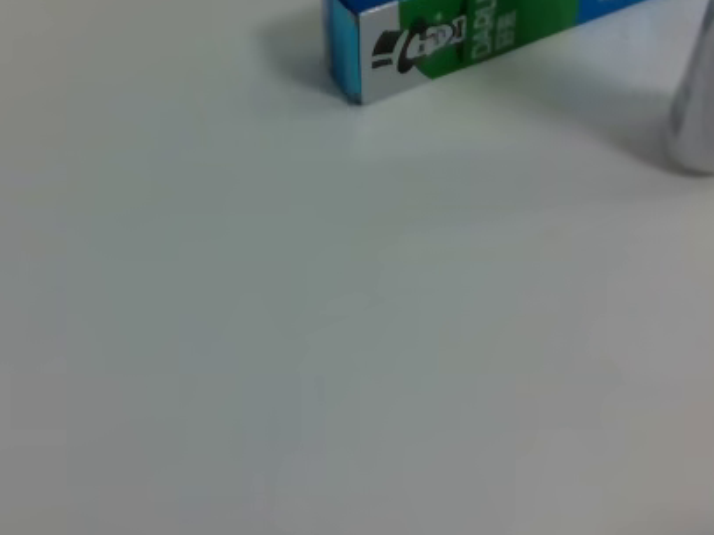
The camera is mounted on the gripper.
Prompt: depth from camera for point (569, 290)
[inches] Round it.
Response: It's about 16 inches away.

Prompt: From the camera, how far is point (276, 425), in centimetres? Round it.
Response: Somewhere near 38 centimetres.

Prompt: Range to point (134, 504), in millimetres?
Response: Roughly 360 millimetres from the viewpoint.

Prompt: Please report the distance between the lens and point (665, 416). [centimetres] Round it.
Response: About 38 centimetres.

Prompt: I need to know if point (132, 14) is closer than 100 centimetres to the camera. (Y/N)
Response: Y.

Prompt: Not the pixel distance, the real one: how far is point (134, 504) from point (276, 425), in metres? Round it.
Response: It's about 0.06 metres.

